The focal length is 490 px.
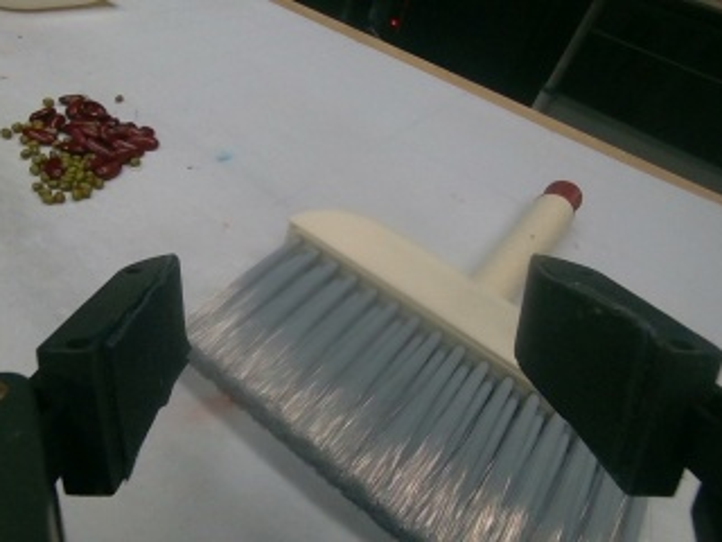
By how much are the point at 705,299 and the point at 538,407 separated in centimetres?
17.9

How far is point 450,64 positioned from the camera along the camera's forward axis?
179.7 centimetres

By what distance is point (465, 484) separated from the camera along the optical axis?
0.503ft

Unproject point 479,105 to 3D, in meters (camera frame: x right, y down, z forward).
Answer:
(0.101, -0.143, 0.434)

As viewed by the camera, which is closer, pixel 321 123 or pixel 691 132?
pixel 321 123

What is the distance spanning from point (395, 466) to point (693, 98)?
166.7 centimetres

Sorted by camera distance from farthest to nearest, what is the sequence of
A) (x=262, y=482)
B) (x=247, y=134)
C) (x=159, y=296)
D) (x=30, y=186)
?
(x=247, y=134)
(x=30, y=186)
(x=262, y=482)
(x=159, y=296)

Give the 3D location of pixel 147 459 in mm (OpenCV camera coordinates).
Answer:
(-62, 55, 137)

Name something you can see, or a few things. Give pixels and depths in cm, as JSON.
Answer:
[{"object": "grey bristles", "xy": [400, 396], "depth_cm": 17.0}]

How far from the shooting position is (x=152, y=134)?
0.258 meters

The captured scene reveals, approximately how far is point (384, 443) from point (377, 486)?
0.046 feet

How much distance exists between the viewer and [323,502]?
5.70 inches

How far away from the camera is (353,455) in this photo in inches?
5.93

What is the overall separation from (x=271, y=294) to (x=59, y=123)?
6.16 inches

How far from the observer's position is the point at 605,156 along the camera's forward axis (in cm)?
42.1

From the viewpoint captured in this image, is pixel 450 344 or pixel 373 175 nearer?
pixel 450 344

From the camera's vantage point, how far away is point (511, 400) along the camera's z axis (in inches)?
7.08

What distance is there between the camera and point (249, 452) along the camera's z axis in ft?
0.486
